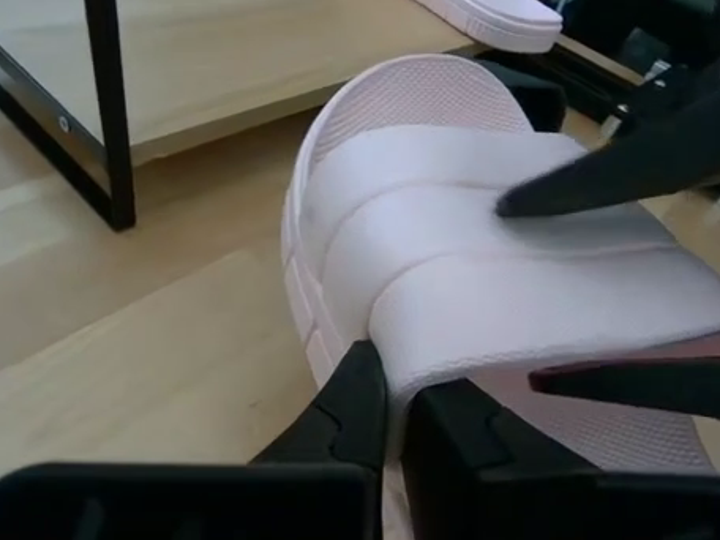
Is the spot at (x=427, y=384) farther from the camera than the spot at (x=27, y=351)?
no
How far from the camera would you say the spot at (x=619, y=393) is?
around 11.2 cm
From the camera, how far is the spot at (x=635, y=316)?
around 10.7 cm
